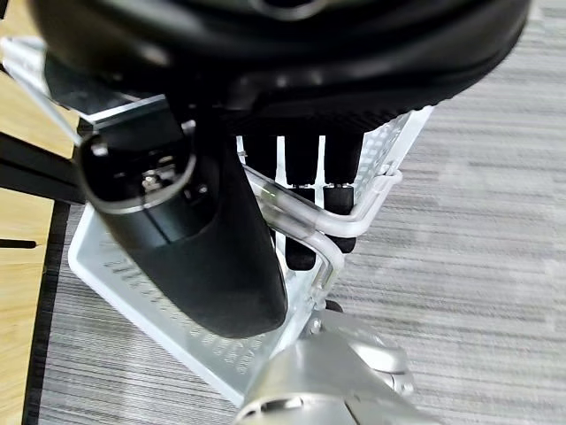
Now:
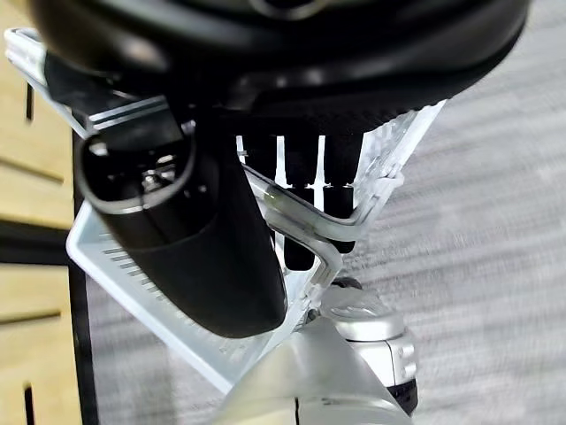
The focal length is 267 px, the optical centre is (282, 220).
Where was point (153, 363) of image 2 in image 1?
[118, 321]
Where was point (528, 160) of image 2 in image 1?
[538, 248]
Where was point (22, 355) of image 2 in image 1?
out of view
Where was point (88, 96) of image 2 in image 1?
on the gripper
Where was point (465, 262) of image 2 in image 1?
[446, 323]
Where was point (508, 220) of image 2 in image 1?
[499, 297]
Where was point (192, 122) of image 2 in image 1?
on the gripper
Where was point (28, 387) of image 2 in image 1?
out of view
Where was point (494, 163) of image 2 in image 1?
[507, 239]
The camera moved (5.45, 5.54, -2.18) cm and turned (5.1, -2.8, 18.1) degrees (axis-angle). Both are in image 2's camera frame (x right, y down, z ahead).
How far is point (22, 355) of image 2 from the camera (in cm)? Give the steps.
Match in image 1: out of view, so can't triangulate
Estimated depth ≈ 51.3 cm
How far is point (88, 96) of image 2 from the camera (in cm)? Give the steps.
Match in image 1: it moves with the camera, so can't triangulate
Estimated depth ≈ 5.0 cm
